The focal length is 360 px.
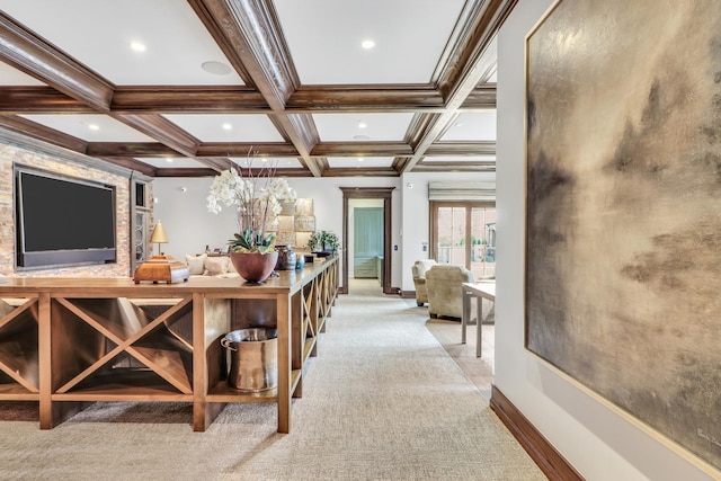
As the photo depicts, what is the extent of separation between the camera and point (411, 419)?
2289 millimetres

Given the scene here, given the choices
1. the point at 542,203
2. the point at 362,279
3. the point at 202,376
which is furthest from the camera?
the point at 362,279

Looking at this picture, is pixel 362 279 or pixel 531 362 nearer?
pixel 531 362

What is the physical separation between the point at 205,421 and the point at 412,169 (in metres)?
5.84

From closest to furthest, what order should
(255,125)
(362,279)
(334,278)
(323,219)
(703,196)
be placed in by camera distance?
(703,196)
(255,125)
(334,278)
(323,219)
(362,279)

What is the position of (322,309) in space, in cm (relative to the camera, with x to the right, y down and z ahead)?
(-45, 82, 430)

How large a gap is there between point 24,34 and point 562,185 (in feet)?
12.2

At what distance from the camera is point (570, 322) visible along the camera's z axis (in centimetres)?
146

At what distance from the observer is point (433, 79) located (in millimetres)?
3461

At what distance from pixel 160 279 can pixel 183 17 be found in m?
1.76

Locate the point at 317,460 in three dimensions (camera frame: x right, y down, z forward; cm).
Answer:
(-22, 114, 186)

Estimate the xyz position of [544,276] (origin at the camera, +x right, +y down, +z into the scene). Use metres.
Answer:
(0.85, 0.17, 1.67)

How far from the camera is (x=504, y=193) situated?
2252mm

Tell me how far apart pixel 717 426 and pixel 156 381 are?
8.81 feet

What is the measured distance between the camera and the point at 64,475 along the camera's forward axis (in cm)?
173

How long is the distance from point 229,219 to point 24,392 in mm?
5805

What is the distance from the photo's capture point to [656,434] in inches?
40.9

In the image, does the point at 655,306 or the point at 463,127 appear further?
the point at 463,127

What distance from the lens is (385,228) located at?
25.5 ft

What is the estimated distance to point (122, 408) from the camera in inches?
94.9

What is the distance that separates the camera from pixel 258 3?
89.9 inches

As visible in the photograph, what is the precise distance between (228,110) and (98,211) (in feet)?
13.6

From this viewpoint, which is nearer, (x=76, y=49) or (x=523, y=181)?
(x=523, y=181)
